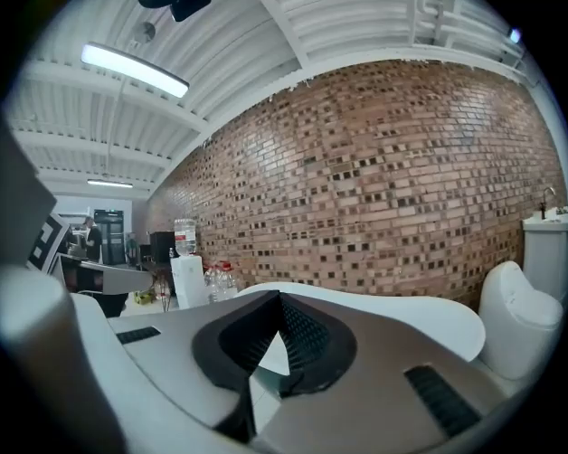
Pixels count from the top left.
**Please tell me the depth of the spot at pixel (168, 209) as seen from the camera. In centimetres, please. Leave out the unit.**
216.5

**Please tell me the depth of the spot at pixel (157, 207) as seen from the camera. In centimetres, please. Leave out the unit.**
255.6

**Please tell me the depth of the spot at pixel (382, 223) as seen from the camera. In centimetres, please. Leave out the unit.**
76.9

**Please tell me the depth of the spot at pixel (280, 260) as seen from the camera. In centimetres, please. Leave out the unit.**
110.0

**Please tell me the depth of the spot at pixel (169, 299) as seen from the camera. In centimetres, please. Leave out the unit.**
181.7

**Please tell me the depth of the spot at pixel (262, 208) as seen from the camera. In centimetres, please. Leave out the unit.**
116.5

